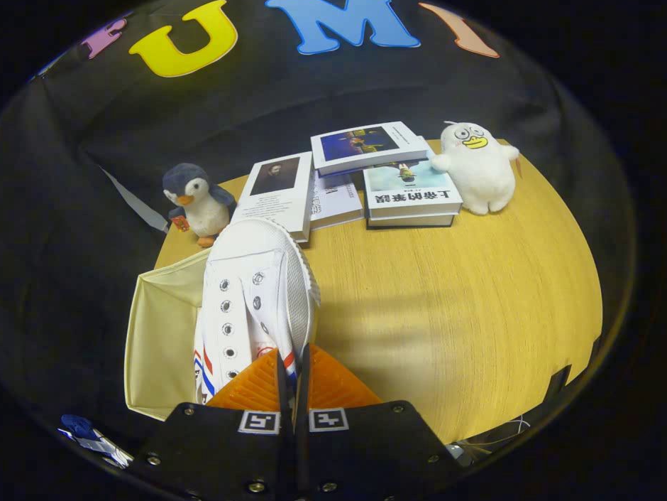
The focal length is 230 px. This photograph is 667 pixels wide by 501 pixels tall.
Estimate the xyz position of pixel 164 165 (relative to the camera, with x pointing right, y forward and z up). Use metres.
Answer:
(-0.630, 0.667, 0.390)

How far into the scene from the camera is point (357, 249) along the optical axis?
0.434 meters

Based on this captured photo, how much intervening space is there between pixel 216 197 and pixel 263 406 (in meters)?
0.504

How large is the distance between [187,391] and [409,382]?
0.381 meters

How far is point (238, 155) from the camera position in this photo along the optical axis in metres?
0.702

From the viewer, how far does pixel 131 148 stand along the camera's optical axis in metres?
0.545

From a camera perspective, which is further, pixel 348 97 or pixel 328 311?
pixel 348 97

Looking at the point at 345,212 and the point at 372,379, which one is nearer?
the point at 372,379

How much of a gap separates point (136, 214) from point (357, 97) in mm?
1054

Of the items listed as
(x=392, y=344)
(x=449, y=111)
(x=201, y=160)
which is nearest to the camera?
(x=392, y=344)

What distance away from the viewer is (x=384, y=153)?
432 mm

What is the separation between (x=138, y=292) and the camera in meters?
0.272

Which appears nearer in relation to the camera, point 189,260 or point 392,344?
point 189,260

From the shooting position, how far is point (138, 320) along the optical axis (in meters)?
0.251

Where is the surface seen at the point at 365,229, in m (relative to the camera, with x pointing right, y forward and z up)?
(0.063, 0.455, 0.048)

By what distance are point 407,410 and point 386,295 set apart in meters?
0.311

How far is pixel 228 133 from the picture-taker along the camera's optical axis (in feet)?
2.027

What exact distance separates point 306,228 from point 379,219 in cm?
13.5

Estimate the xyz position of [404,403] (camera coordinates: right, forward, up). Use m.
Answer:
(0.031, 0.068, -0.066)

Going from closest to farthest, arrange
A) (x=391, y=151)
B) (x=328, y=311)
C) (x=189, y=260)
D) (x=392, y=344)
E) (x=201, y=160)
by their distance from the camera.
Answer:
(x=189, y=260) → (x=392, y=344) → (x=328, y=311) → (x=391, y=151) → (x=201, y=160)

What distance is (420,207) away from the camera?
0.381 meters

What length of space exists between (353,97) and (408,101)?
16.8cm

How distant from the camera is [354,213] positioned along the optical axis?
456mm
